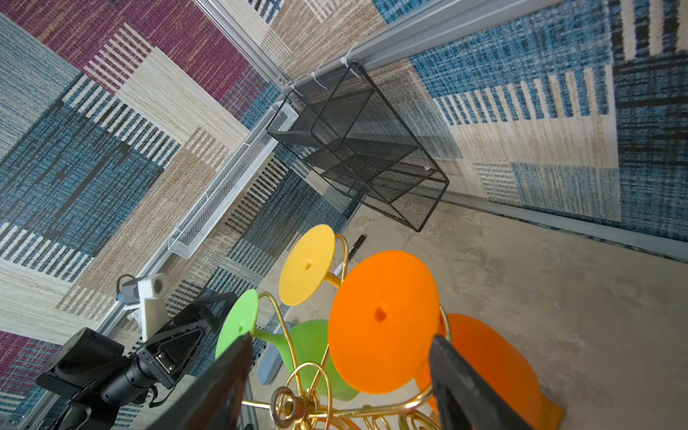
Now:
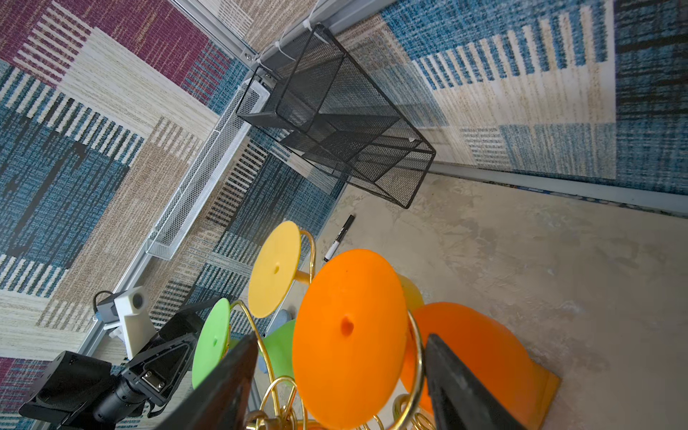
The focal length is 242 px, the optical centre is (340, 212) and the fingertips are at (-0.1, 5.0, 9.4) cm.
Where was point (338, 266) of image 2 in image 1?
[372, 264]
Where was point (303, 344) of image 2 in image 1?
[339, 326]
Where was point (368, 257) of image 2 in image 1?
[403, 257]
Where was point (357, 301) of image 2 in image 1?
[391, 294]
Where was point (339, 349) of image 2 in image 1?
[373, 332]
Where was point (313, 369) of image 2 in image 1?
[348, 347]
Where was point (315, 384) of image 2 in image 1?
[350, 359]
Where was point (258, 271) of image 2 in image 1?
[288, 266]
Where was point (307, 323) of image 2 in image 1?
[342, 309]
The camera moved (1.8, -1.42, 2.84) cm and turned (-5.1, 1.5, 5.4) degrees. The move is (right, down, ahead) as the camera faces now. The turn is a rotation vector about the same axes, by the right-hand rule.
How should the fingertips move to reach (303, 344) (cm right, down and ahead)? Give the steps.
In image 1: (339, 326)
Lens distortion: small
Without the rotation = (339, 326) rotated by (5.1, -1.5, -5.4) degrees = (342, 301)
Disparity in y = 301 − 344 = -43 px
Pixels from centre = 301 − 212 = 89 px
Depth = (focal length × move down − pixels from centre × move ahead) / disparity = (242 × (-1.42) − 89 × 2.84) / (-43) = (-343.64 − 252.76) / (-43) = -596.4 / (-43) = 13.9 cm
Right of the camera ≈ -2.1 cm
Down from the camera ≈ 7.1 cm
Offset = (right, down, depth) − fingertips = (-2.1, 7.1, 13.9) − (-0.1, 5.0, 9.4) = (-2.0, 2.1, 4.5) cm
Between the fingers? no
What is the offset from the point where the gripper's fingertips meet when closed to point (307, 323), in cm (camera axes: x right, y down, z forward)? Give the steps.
In image 1: (342, 309)
Lens distortion: small
Without the rotation = (342, 309) rotated by (5.1, -1.5, -5.4) degrees = (344, 284)
Disparity in y = 284 − 323 = -39 px
Pixels from centre = 284 − 212 = 72 px
Depth = (focal length × move down − pixels from centre × move ahead) / disparity = (242 × (-1.42) − 72 × 2.84) / (-39) = (-343.64 − 204.48) / (-39) = -548.12 / (-39) = 14.1 cm
Right of the camera ≈ -1.9 cm
Down from the camera ≈ 6.1 cm
Offset = (right, down, depth) − fingertips = (-1.9, 6.1, 14.1) − (-0.1, 5.0, 9.4) = (-1.8, 1.1, 4.7) cm
Between the fingers? no
